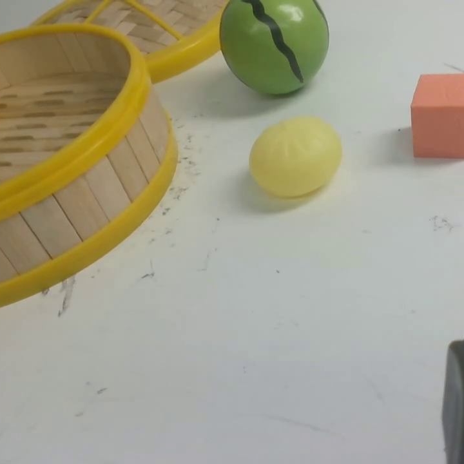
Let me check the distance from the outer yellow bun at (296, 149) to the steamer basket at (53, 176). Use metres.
0.124 m

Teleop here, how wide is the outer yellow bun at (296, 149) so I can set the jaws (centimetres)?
5.1 cm

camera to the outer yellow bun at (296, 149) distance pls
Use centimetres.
31.0 cm

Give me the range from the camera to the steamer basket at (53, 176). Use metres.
0.295 m

